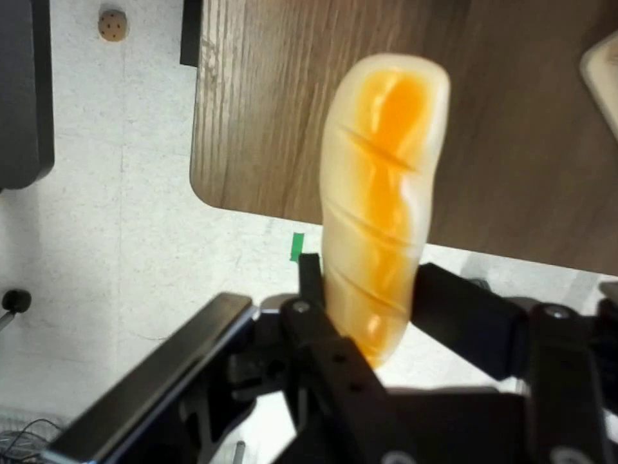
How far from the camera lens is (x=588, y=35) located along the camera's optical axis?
0.218 m

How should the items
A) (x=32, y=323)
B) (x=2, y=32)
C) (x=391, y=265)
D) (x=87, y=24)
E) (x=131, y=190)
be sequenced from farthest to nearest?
(x=32, y=323) > (x=131, y=190) > (x=87, y=24) > (x=2, y=32) > (x=391, y=265)

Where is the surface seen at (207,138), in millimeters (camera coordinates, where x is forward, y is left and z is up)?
(245, 53, 49)

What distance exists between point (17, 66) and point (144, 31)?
0.754 meters

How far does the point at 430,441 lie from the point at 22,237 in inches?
46.78

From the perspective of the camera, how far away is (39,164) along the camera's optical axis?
0.768 ft

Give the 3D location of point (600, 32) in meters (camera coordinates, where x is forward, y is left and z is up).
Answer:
(0.217, -0.130, 0.089)

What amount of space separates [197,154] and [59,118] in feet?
2.826

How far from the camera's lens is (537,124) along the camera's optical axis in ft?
0.770

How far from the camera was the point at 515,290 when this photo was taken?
102.3cm

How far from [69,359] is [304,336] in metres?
1.271

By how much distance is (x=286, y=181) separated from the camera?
25.3cm

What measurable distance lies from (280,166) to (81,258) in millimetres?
970

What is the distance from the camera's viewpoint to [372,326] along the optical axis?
0.145 m

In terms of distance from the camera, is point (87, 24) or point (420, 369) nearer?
point (87, 24)

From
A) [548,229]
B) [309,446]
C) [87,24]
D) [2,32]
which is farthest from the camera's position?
[87,24]

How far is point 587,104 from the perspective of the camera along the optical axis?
23.0 centimetres

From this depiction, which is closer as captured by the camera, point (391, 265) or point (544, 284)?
point (391, 265)

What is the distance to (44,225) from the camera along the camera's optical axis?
3.427ft

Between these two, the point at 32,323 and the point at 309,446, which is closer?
the point at 309,446

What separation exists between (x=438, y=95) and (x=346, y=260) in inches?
2.13

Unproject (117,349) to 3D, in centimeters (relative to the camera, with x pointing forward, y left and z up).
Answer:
(116.2, 47.8, -29.3)

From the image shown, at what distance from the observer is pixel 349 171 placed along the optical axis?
0.452 ft
